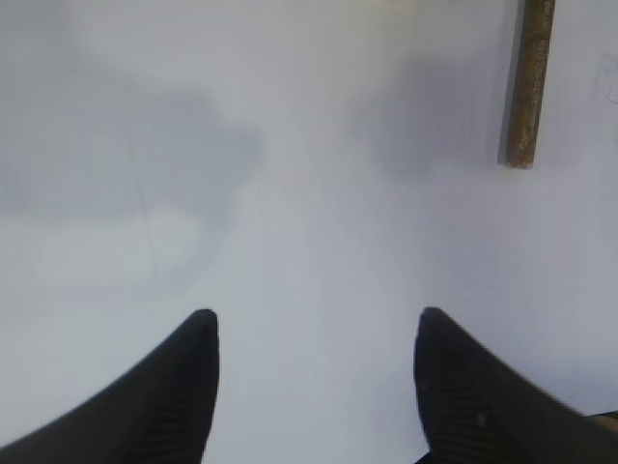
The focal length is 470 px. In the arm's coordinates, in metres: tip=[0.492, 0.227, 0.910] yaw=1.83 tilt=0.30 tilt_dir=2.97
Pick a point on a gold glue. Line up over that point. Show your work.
Gold glue: pixel (529, 78)
Where the gripper would land: (281, 250)
Error right in the image ≈ 0.132 m
Error up in the image ≈ 0.093 m
Image right, in the arm's axes = (cos(yaw), sin(yaw)) = (cos(1.83), sin(1.83)) = (-0.256, 0.967)
Image up, in the arm's axes = (-sin(yaw), cos(yaw)) = (-0.967, -0.256)
Move = error right × image right + error up × image up = 0.132 × (-0.256, 0.967) + 0.093 × (-0.967, -0.256) = (-0.124, 0.104) m
Target = tip + move = (0.492, 0.227) + (-0.124, 0.104) = (0.368, 0.331) m
Distance to move = √((-0.124)² + 0.104²) = 0.162 m
Lined up already (within 0.02 m)? 0.162 ≥ 0.02, so no
